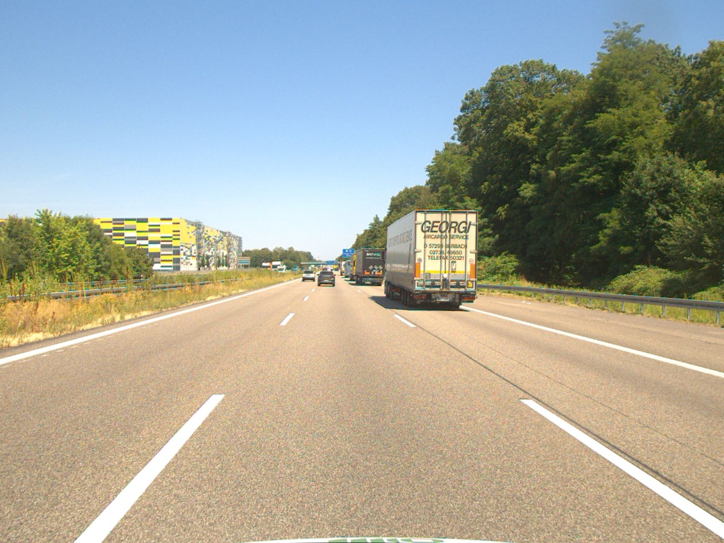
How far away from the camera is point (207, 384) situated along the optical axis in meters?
9.51

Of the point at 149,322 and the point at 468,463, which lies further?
the point at 149,322

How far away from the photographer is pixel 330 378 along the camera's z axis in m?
10.3

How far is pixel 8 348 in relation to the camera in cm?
1378

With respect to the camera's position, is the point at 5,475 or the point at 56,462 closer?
the point at 5,475

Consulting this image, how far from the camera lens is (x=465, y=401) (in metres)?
8.67

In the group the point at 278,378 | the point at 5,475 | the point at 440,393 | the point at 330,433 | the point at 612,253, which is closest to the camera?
the point at 5,475

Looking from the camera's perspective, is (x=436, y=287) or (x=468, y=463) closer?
(x=468, y=463)

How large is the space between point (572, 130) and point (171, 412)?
70998 mm

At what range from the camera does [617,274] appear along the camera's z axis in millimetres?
68332

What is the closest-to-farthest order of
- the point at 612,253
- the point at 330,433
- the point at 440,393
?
the point at 330,433 < the point at 440,393 < the point at 612,253

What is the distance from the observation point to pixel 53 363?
11604mm

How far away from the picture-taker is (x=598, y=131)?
229 ft

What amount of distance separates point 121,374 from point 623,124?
65893 mm

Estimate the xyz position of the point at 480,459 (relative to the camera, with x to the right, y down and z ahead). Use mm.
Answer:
(976, 1473, 6041)

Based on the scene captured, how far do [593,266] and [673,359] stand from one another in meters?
60.7

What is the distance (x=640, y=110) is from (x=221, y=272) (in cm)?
4072

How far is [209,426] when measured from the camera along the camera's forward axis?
707 cm

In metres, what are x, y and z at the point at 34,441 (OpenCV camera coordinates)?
(-2.88, 1.42, 6.38)

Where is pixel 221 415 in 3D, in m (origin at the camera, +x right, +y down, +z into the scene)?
(-1.45, 1.41, 7.51)

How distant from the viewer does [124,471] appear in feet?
17.8

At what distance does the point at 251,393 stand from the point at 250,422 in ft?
5.50

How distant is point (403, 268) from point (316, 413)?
2724 centimetres
